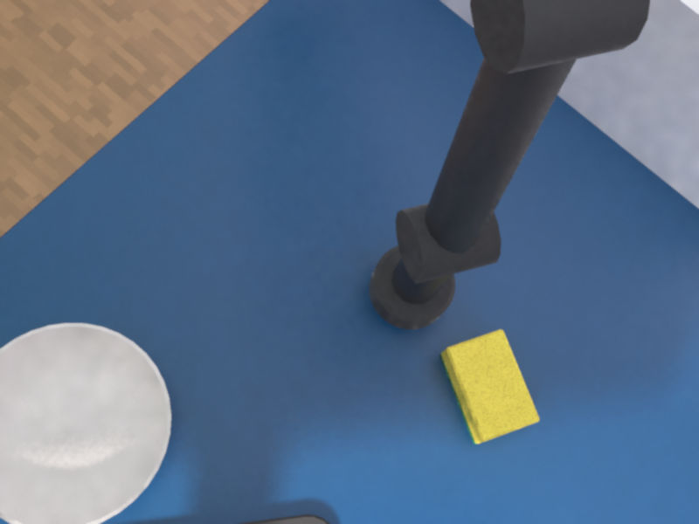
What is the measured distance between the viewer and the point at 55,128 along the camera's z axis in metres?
1.533

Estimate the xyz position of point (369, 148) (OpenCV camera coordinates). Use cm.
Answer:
(1.9, -11.0, 78.2)

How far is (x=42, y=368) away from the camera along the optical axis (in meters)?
0.672

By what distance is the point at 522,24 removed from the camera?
34.4 centimetres

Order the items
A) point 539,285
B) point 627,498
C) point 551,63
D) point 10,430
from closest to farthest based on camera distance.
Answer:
point 551,63 < point 10,430 < point 627,498 < point 539,285

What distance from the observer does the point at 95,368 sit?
0.680m

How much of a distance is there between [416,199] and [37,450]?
0.400 m

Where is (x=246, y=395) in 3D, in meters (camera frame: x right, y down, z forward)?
(-0.089, 0.115, 0.696)

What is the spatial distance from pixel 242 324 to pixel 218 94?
0.750 feet

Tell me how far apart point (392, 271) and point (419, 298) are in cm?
4.1

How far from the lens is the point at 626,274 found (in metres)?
0.775

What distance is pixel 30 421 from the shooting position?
2.177ft

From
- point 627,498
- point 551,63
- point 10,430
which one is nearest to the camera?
point 551,63

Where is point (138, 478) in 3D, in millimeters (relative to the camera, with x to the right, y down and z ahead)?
(-168, 173, 644)

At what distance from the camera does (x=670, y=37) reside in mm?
673

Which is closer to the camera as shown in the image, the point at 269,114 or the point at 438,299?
the point at 438,299

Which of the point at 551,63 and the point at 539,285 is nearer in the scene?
the point at 551,63

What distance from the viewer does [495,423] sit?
0.685 metres

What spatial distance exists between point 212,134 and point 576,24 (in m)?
0.476

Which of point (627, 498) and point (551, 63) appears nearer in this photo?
point (551, 63)

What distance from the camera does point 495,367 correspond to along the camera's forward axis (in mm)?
700

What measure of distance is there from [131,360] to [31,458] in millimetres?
111

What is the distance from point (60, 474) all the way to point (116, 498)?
55mm
